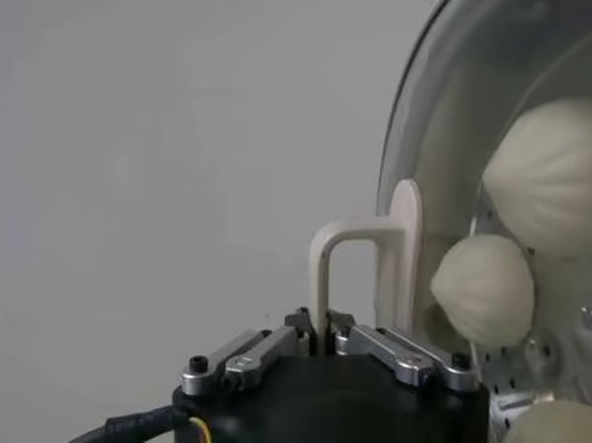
How much greater is the camera distance to the point at (75, 376) than to the steamed baozi at (568, 175)?
=> About 36.4 cm.
how far apart the steamed baozi at (568, 175) and the point at (1, 359)
=> About 67.1 cm.
Let me know whether the point at (244, 136) is farther from the camera than 90 cm.
=> No.
